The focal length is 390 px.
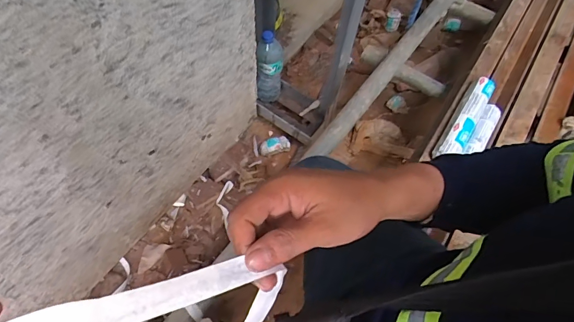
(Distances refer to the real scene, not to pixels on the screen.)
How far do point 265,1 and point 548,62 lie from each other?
76.4 centimetres

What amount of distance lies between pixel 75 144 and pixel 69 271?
383mm

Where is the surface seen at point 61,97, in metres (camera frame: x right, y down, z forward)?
(-0.323, -0.091, 0.541)

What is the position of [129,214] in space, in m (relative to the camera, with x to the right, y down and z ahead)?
(-0.380, 0.128, 0.928)

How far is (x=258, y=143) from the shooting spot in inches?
52.34

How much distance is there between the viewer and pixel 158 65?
68.1 centimetres

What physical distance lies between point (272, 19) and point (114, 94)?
0.615m

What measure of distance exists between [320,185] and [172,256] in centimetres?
91.3

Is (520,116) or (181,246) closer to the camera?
(520,116)

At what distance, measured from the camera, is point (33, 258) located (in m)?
0.708

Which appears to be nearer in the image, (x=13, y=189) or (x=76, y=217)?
(x=13, y=189)

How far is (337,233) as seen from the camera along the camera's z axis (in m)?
0.286

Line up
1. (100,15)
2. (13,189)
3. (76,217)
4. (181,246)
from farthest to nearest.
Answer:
(181,246) > (76,217) > (13,189) > (100,15)

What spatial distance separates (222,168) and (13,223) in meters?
0.602

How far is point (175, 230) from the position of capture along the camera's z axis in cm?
113.6

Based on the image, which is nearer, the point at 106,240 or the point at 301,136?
the point at 106,240

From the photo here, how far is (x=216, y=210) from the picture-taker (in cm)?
114.0

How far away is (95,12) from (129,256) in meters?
0.780

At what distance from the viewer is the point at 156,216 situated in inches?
41.55

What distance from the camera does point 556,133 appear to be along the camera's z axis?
94.8 centimetres

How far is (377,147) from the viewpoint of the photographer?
1.310m

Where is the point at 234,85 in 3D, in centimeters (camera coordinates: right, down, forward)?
(-13.5, -19.5, 98.3)

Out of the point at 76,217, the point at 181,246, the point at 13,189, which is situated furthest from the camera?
the point at 181,246
